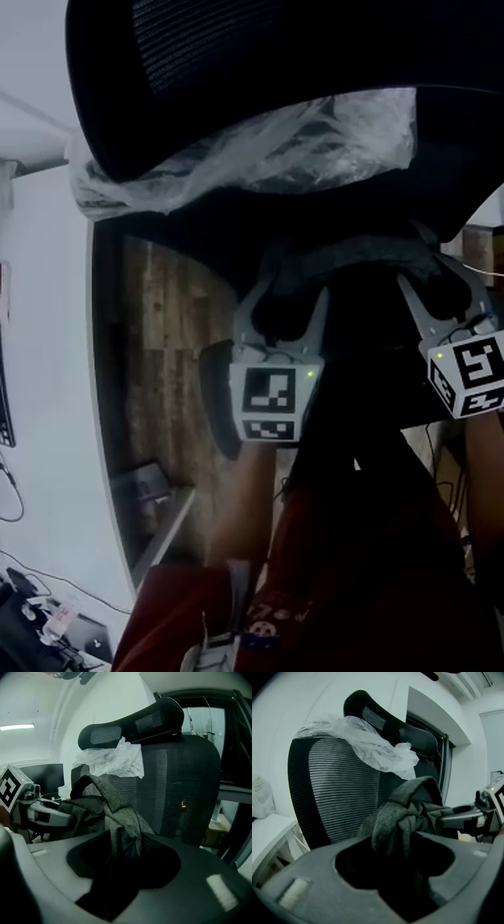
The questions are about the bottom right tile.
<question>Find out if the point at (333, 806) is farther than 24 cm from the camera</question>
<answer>no</answer>
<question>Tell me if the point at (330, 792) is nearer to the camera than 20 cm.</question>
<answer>yes</answer>
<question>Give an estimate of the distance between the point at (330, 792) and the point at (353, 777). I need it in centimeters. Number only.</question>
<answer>5.2</answer>
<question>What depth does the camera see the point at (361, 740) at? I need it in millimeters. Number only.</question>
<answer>128</answer>
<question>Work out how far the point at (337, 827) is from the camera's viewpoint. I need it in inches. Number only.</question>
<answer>5.6</answer>
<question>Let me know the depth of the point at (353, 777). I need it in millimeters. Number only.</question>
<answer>143</answer>
